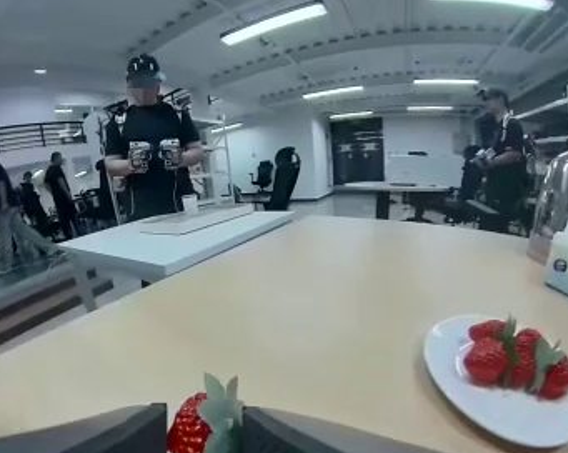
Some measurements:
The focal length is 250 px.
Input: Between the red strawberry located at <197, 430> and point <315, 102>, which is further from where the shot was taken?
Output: point <315, 102>
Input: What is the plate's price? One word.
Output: Unknown
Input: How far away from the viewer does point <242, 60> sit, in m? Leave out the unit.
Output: 4.0
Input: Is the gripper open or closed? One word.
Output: Closed
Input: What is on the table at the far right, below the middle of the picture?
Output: It is a white plate holding several red strawberries with green leaves.
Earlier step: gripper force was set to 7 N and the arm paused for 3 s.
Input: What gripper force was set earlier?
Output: 7 N
